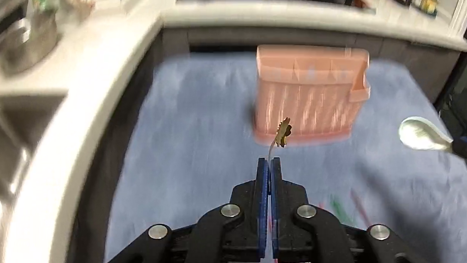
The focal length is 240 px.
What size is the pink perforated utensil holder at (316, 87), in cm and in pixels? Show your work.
Physical size ≈ 16.4 cm
Opposite edges: (311, 141), (313, 47)
Apparent size = √((313 − 311)² + (141 − 47)²) = 94 px
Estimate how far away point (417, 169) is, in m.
0.381
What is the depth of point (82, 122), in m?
0.316
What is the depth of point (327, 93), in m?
0.335
